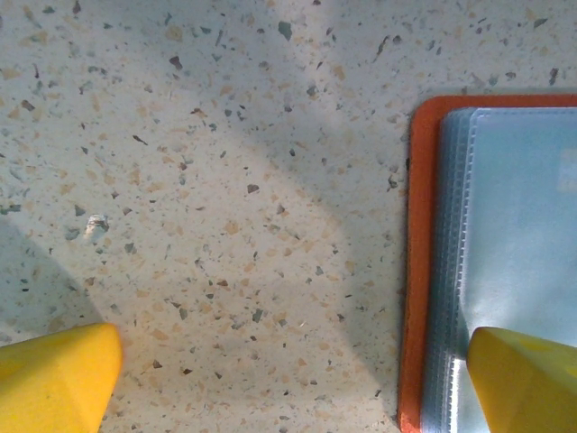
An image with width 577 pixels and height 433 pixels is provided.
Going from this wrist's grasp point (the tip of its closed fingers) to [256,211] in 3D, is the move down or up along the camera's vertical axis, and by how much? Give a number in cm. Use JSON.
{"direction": "up", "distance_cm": 3.5}

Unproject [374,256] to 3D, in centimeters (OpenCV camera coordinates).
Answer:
(2.4, 1.1, 9.8)

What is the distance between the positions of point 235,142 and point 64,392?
6.7cm

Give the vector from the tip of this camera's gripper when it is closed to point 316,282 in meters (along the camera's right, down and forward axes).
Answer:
(0.007, -0.016, 0.004)

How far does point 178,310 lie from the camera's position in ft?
0.312

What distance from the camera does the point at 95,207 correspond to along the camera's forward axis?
89 mm

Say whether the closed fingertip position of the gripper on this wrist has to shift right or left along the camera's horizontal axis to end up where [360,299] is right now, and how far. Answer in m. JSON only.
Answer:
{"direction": "right", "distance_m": 0.019}

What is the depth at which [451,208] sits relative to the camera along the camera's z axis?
0.092 meters

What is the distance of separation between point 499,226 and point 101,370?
0.353 feet

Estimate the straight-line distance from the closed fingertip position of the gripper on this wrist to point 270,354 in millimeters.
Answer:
11

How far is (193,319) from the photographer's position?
0.096 meters

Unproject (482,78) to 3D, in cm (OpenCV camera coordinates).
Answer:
(5.2, -3.6, 9.2)

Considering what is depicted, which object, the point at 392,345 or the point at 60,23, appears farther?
the point at 392,345

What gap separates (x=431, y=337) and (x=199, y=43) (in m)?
0.100

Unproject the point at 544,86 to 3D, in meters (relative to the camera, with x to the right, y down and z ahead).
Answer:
(0.070, -0.035, 0.094)

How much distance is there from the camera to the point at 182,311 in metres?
0.095

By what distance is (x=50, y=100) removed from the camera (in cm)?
8.4

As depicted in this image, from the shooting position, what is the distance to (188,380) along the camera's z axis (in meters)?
0.099

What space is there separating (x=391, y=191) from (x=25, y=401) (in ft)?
0.300

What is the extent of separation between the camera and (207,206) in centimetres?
9.1

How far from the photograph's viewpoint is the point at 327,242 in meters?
0.096

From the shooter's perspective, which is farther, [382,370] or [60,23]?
[382,370]

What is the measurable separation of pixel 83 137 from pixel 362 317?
0.088 m
